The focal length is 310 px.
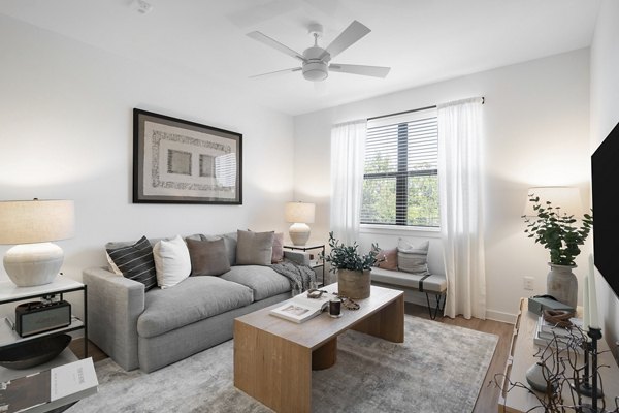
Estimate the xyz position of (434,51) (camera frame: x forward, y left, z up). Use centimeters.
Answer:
(290, -117, 144)

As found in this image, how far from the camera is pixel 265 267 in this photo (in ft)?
11.4

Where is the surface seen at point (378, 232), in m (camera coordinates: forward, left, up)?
(4.14, -0.91, -0.35)

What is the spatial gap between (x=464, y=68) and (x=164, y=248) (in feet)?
11.4

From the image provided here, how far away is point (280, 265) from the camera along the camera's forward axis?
11.7 ft

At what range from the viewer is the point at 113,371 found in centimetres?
219

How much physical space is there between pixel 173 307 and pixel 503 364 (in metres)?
2.50

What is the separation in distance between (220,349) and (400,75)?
3278mm

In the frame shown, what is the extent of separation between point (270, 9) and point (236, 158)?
2.09m

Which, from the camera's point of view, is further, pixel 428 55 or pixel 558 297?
pixel 428 55

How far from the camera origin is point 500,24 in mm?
2475

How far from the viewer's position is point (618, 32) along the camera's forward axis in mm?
1591

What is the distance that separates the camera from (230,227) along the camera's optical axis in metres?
4.07

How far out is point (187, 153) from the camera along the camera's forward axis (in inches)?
138

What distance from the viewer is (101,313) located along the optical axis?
96.1 inches

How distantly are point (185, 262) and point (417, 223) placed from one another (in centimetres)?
270

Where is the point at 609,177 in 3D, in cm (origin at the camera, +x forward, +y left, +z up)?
(118, -113, 11)

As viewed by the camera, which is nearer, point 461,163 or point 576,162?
point 576,162

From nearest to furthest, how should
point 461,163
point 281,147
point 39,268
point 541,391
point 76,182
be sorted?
point 541,391 → point 39,268 → point 76,182 → point 461,163 → point 281,147

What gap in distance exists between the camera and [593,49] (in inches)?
103

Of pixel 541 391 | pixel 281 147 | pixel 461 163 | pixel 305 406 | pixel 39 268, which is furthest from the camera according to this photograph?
pixel 281 147

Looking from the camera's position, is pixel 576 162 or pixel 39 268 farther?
pixel 576 162

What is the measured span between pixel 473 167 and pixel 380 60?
1497mm
